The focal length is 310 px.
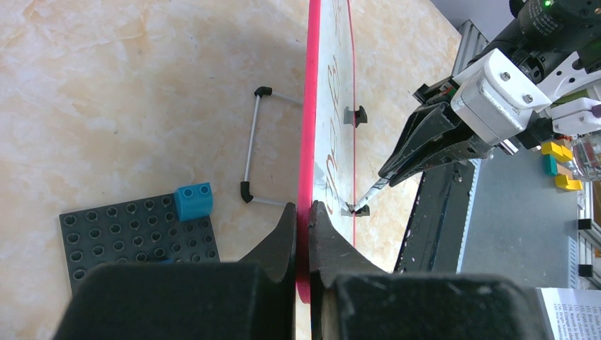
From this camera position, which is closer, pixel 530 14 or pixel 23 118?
pixel 530 14

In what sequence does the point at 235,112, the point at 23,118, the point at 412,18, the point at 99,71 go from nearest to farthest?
the point at 23,118, the point at 99,71, the point at 235,112, the point at 412,18

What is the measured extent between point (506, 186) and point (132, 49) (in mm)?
724

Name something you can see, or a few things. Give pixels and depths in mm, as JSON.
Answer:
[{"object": "dark studded plate", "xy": [120, 236], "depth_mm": 285}, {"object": "blue brick", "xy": [193, 201], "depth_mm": 299}]

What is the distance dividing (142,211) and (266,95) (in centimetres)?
21.2

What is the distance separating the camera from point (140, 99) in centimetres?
33.4

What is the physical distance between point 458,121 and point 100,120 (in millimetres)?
340

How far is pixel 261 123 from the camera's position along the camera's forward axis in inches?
15.77

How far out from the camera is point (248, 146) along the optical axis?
0.384m

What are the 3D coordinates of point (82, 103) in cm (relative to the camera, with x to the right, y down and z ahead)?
(-22.5, -6.7, 30.6)

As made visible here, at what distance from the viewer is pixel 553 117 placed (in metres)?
0.197

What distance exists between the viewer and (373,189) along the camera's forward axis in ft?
1.143

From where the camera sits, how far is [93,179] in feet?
0.967

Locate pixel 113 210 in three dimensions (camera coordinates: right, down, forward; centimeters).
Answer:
(-18.1, 3.8, 28.7)

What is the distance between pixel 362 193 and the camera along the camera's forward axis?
457 mm

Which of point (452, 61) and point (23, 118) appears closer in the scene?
point (23, 118)

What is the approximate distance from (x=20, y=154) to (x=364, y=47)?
0.493 metres

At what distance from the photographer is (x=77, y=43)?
1.039 feet
